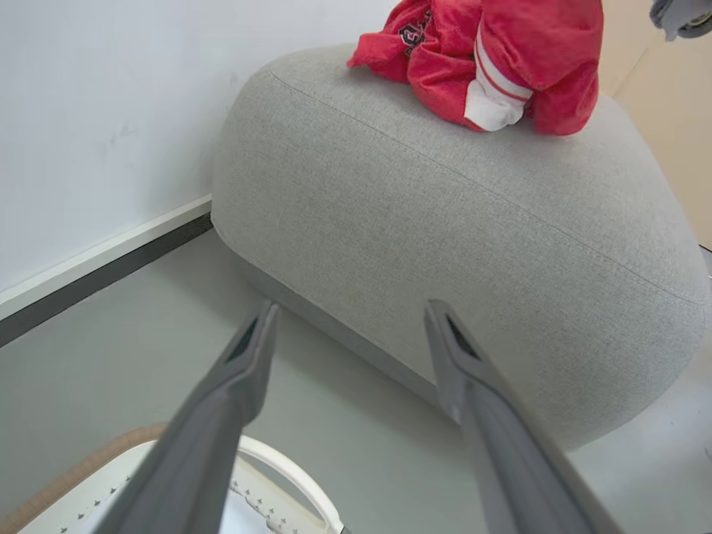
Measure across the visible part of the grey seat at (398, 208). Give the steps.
True span ~ 51.8 cm
Edge pixels: (218, 147), (707, 313)
Apparent span = sqrt((707 - 218)**2 + (313 - 147)**2) = 516 px
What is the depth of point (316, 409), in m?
0.474
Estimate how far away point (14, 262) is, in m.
0.377
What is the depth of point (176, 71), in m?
0.427
